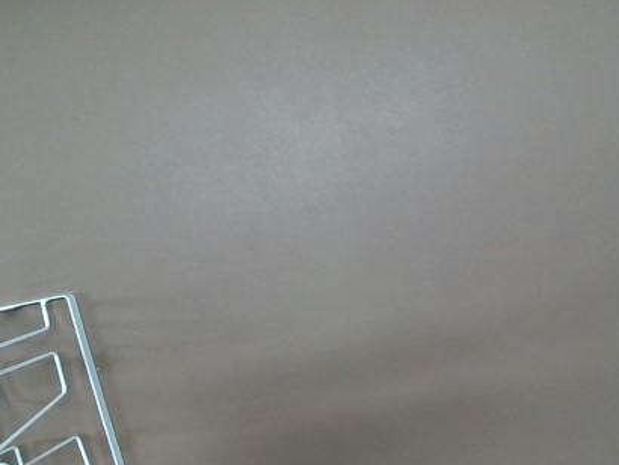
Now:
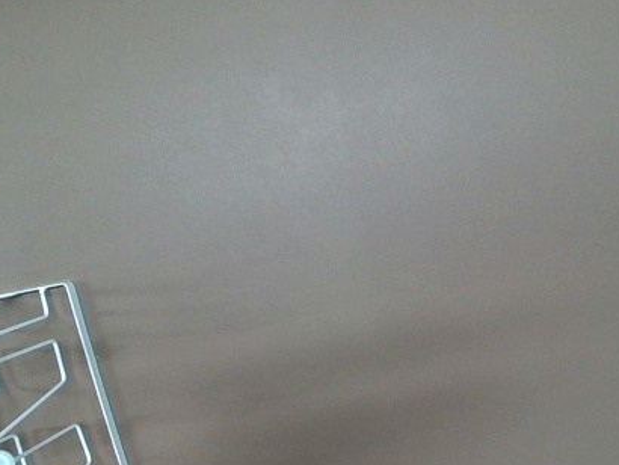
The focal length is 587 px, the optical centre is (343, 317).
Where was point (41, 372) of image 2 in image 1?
[42, 383]
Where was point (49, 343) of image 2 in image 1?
[49, 355]
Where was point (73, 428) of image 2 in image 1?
[73, 439]
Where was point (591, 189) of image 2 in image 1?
[587, 200]
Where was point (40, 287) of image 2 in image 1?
[41, 299]
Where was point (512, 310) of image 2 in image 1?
[511, 320]
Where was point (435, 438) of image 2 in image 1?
[435, 449]
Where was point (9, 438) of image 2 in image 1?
[10, 450]
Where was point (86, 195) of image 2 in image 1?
[87, 208]
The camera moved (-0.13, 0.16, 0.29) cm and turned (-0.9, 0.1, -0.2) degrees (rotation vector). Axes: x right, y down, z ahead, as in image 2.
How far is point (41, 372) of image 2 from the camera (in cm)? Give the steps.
Same point in image 1: (42, 383)
Lens distortion: small
With the camera's turn undone = (42, 383) rotated by (0.9, -0.1, 0.2) degrees = (41, 373)
Parallax in y = 373 - 372 = 1 px, too small to triangulate
Depth: about 57.9 cm
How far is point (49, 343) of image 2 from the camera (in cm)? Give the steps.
Same point in image 1: (49, 355)
Lens distortion: small
With the camera's turn undone = (49, 355) rotated by (0.9, -0.1, 0.2) degrees = (48, 345)
Parallax in y = 345 - 343 = 2 px, too small to triangulate
Depth: about 57.3 cm
